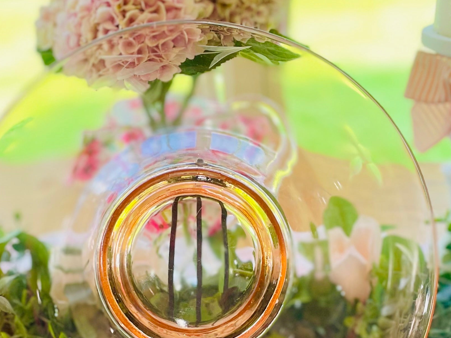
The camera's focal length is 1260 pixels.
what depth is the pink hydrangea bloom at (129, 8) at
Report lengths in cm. 85.2cm
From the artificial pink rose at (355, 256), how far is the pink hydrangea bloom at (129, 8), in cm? 24.1cm
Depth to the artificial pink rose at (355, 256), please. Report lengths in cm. 90.9cm
